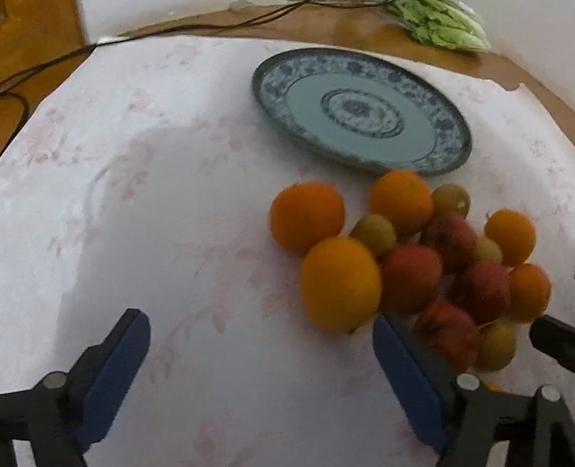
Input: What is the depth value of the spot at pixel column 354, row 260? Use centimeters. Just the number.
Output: 12.4
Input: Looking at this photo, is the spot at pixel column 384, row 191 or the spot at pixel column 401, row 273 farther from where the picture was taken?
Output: spot at pixel column 384, row 191
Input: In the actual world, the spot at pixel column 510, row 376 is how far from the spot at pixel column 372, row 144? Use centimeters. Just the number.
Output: 17.0
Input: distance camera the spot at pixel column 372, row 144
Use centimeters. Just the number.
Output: 21.2
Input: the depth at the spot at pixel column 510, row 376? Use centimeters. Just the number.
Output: 13.0
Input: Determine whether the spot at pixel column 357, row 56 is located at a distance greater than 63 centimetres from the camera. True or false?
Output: false
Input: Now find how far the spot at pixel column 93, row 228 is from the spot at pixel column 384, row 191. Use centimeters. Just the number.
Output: 15.2
